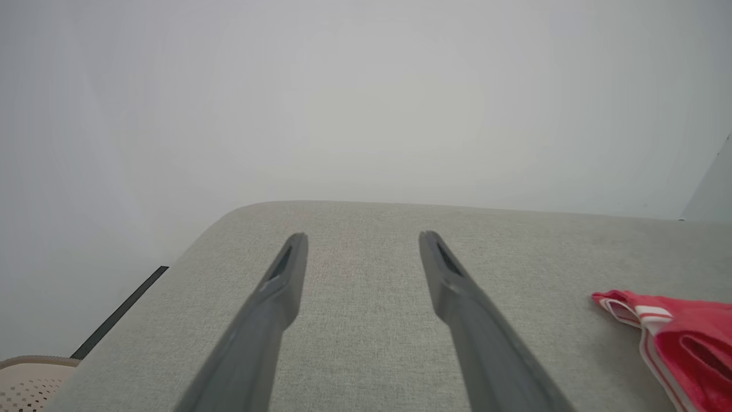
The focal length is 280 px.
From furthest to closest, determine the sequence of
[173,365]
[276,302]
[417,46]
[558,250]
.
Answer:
[417,46] > [558,250] > [173,365] > [276,302]

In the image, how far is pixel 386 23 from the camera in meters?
0.48

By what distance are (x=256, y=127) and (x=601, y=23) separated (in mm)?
681

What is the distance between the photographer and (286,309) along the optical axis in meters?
0.08

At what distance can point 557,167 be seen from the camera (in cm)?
59.0

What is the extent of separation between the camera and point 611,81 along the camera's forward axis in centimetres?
50.4

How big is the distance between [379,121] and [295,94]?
0.17m

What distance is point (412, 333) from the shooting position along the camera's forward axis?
0.26 m

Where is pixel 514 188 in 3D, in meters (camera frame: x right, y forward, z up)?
(0.355, 0.617, 0.019)

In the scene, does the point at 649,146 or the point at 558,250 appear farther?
the point at 649,146

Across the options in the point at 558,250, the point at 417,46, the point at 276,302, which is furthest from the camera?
the point at 417,46

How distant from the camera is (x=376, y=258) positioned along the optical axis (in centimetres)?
35.2

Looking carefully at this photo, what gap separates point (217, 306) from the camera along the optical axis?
0.29 metres

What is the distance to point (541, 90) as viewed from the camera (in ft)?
1.70

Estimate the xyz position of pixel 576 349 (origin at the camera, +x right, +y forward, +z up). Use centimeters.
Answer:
(19.2, 22.9, -13.4)

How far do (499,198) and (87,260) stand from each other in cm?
95.1

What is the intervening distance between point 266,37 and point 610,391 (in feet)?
2.12

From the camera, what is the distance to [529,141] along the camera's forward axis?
0.56m

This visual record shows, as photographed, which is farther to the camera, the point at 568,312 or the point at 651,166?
the point at 651,166

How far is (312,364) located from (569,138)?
2.101 ft

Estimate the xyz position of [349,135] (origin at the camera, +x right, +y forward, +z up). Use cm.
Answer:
(-2.0, 57.4, 12.8)

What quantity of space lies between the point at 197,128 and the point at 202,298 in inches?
16.17
